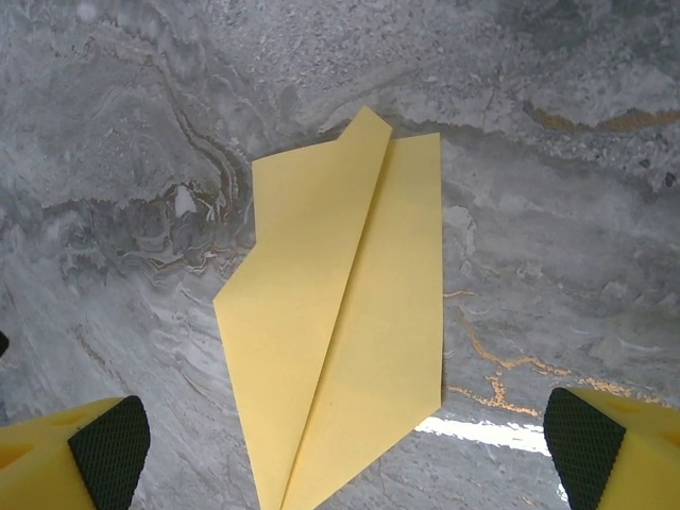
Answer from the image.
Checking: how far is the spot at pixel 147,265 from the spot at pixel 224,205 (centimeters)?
Approximately 9.7 centimetres
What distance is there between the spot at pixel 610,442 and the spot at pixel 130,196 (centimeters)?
Approximately 29.3 centimetres
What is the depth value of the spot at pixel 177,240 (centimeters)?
Approximately 24.9 centimetres
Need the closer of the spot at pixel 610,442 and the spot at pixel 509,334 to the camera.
The spot at pixel 610,442
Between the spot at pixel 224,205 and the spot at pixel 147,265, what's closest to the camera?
The spot at pixel 224,205
